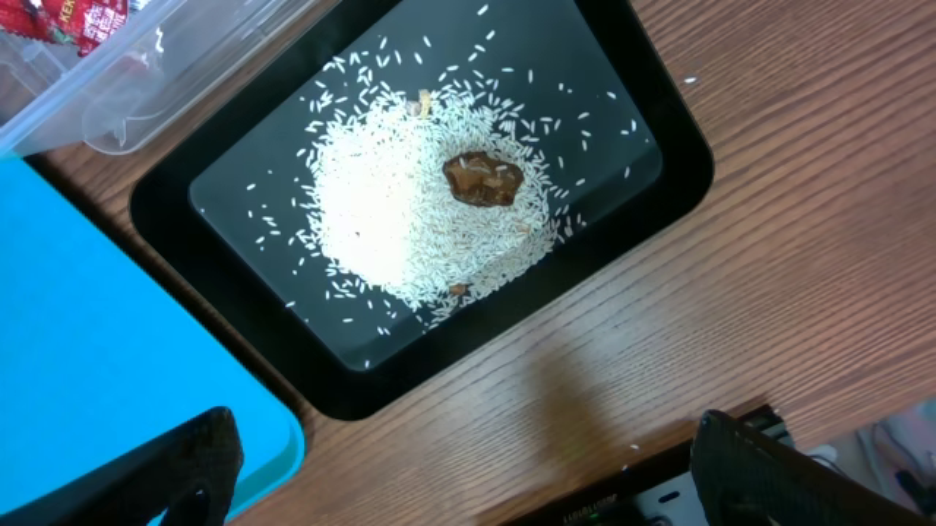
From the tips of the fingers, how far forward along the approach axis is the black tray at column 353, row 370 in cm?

19.8 cm.

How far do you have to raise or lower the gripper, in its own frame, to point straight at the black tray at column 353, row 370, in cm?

13.7 cm down.

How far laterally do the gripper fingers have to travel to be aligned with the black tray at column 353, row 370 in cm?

7.9 cm left.

